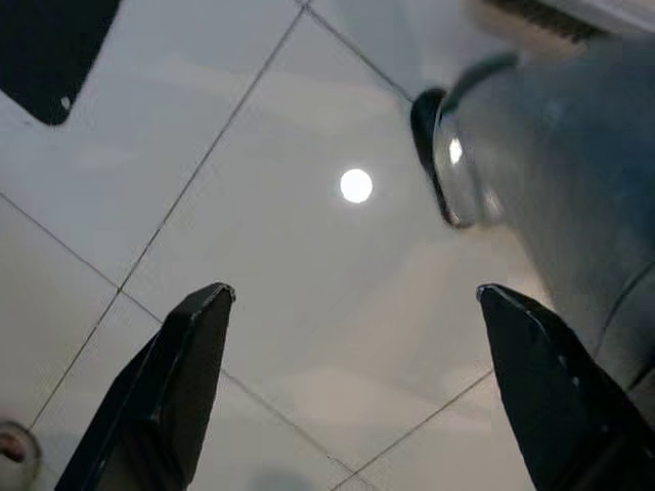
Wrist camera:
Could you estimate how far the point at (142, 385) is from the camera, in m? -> 0.071 m
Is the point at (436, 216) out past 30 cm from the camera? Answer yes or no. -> Yes
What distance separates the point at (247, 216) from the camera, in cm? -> 64.9 cm
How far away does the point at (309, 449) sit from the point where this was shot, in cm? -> 77.5 cm
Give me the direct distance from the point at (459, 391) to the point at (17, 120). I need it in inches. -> 33.7 in
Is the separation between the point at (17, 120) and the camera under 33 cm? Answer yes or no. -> No
